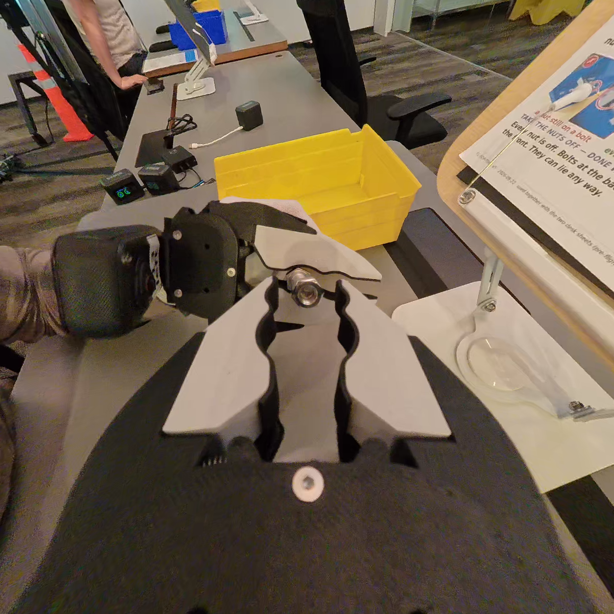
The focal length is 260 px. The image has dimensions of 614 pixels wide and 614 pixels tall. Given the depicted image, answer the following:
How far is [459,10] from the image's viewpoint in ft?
11.955

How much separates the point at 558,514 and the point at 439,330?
0.630 ft

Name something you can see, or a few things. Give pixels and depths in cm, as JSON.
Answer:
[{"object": "nut", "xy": [307, 294], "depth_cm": 15.1}, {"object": "tilted instruction sheet", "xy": [564, 159], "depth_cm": 17.8}, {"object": "grey desk", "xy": [299, 99], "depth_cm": 95.5}, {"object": "empty yellow bin", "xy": [318, 186], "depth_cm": 52.2}]

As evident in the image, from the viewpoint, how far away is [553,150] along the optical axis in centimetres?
18.4

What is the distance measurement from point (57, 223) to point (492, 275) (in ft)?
8.803

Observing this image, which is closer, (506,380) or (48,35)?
(506,380)

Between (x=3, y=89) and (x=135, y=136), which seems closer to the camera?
(x=135, y=136)

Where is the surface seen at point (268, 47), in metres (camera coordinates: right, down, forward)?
(-0.202, -1.354, 1.342)

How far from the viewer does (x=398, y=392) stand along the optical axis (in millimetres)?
72

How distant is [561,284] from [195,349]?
20.1 centimetres

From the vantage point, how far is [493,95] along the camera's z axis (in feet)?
7.605

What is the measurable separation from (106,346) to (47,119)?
4447 mm

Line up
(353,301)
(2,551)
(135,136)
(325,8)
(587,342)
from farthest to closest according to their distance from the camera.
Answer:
(135,136), (325,8), (2,551), (587,342), (353,301)

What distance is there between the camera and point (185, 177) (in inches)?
28.08

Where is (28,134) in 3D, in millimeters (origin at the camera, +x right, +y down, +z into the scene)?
(-3194, -1982, 2959)

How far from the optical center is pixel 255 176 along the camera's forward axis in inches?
19.16

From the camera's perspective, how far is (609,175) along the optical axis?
0.528ft

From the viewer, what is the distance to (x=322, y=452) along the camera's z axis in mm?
272
